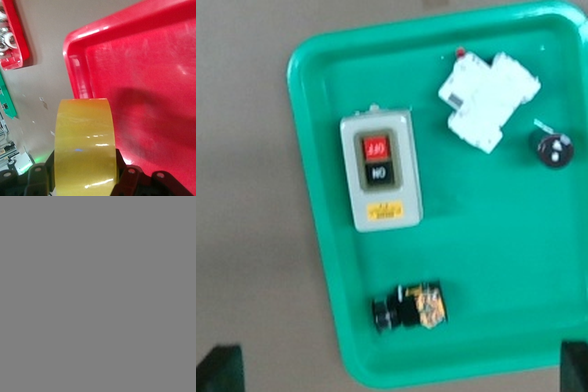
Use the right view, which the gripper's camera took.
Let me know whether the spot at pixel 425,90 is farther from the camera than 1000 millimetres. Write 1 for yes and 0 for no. 0
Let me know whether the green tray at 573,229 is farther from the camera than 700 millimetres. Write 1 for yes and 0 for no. 0
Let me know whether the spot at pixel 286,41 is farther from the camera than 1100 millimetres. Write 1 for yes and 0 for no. 0
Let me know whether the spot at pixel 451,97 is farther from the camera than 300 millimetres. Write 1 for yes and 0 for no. 1
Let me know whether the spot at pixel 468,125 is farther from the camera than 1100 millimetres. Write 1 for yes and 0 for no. 0
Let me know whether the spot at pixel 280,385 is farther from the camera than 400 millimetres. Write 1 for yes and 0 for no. 1
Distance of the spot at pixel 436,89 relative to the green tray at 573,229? 184 millimetres
